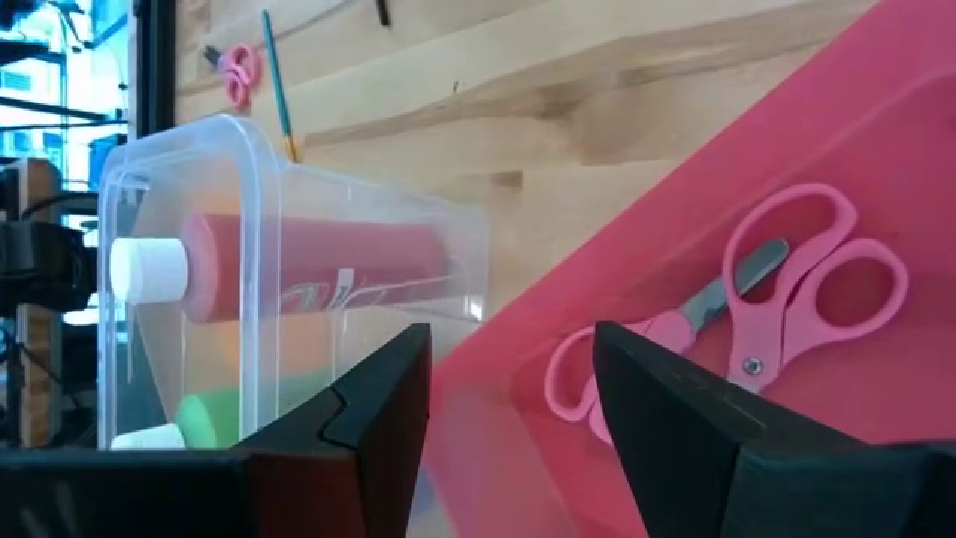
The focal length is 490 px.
Counting only the direction the gripper points, the thin paintbrush at pixel (x=287, y=127) is ahead of the jaw tips by 343 millimetres.
The lateral offset of the thin paintbrush at pixel (x=287, y=127) from the gripper fingertips is 176 millimetres left.
